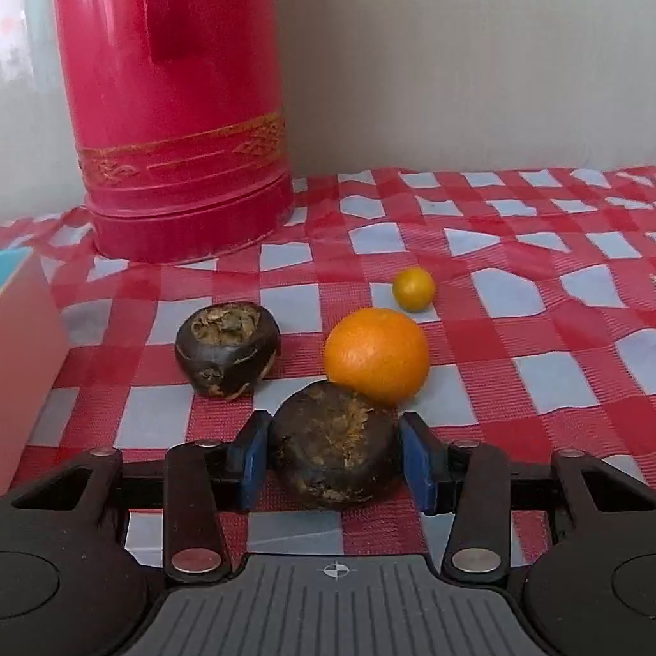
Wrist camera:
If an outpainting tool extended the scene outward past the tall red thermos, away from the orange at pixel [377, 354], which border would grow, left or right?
Left
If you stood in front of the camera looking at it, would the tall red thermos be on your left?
No
